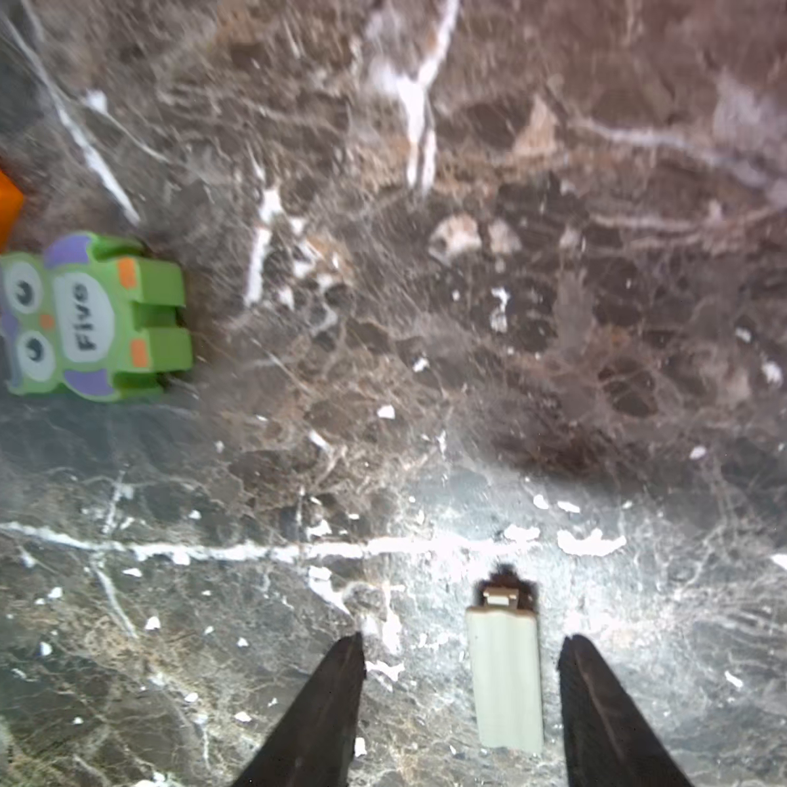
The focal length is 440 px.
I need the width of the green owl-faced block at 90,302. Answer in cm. 7.0 cm
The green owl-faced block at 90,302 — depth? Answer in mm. 153 mm
